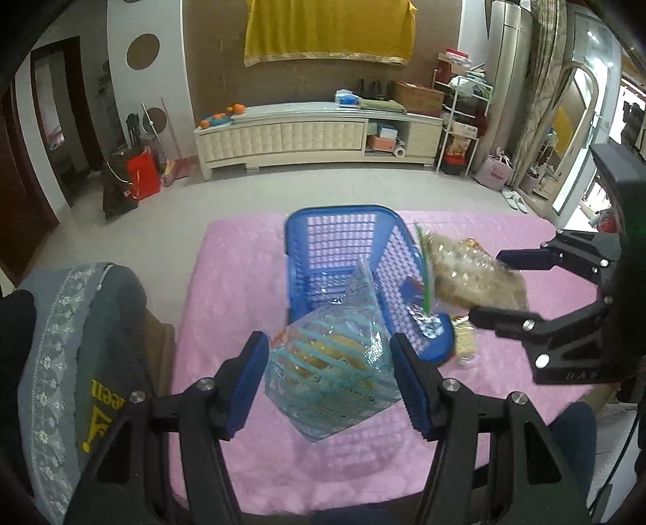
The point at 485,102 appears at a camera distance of 1.23 meters.
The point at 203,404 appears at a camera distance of 0.06 meters.
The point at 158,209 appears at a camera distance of 1.31 meters.
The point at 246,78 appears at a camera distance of 1.30 meters.
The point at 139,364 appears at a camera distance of 0.46 meters.
